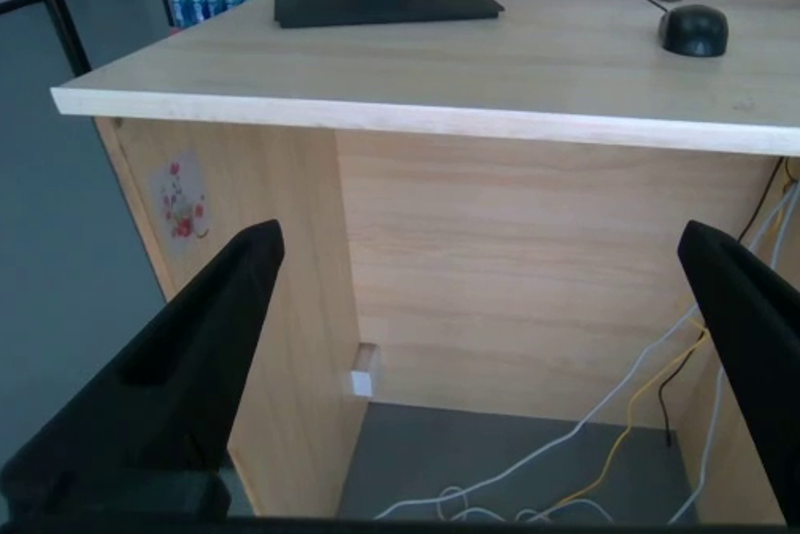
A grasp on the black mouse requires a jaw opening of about 53 mm.
